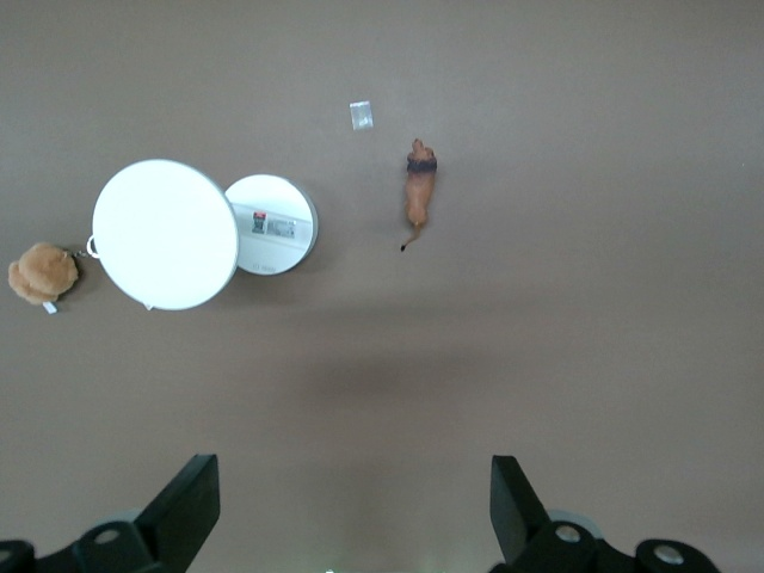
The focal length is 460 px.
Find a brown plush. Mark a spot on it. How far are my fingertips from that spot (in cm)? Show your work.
Where the fingertips would meet: at (356, 466), depth ≈ 16.4 cm
Brown plush: at (43, 273), depth ≈ 55.4 cm
Ahead = object depth − fingertip depth = 55.4 − 16.4 = 39.0 cm
Right of the fingertips ≈ -40.3 cm
Down from the fingertips ≈ -8.4 cm
Distance = √(ahead² + right² + down²) = √(39.0² + (-40.3)² + (-8.4)²) = 56.7 cm
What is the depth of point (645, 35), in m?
0.53
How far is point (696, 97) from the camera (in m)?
0.54
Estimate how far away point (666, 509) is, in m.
0.65
